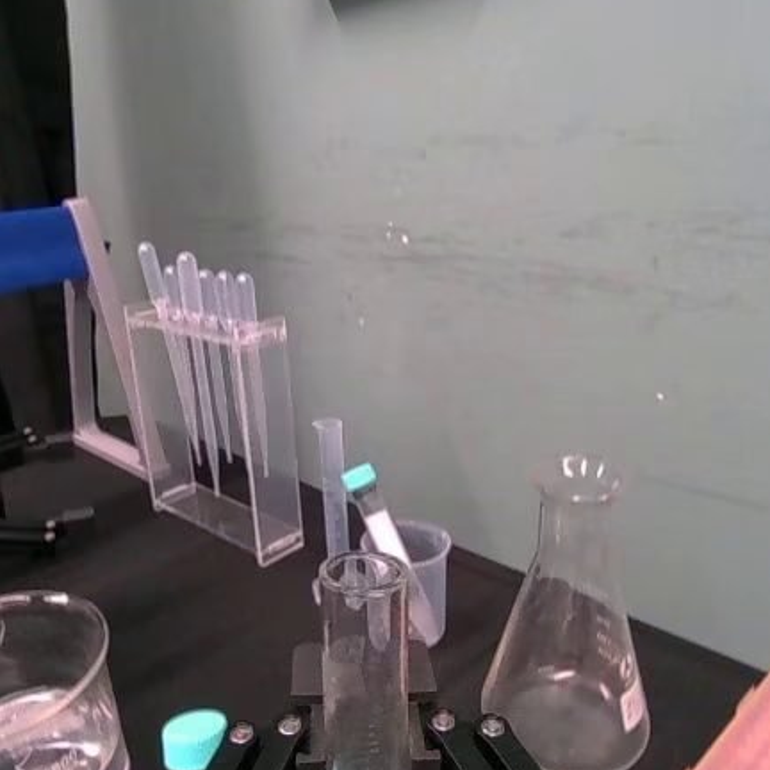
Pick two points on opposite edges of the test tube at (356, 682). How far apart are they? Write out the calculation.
True size: about 1.7 cm
Opposite edges: (323, 683), (405, 681)
Size in the image = sqrt((405 - 323)^2 + (683 - 681)^2) = 82 px
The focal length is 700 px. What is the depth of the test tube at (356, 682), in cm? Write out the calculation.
Depth = focal length * true size / size in the image = 700 * 1.7 / 82 = 14.5 cm
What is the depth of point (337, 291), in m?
0.975
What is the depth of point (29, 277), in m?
0.640
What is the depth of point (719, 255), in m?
0.599
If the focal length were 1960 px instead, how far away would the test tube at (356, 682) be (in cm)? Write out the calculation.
Depth = focal length * true size / size in the image = 1960 * 1.7 / 82 = 40.6 cm
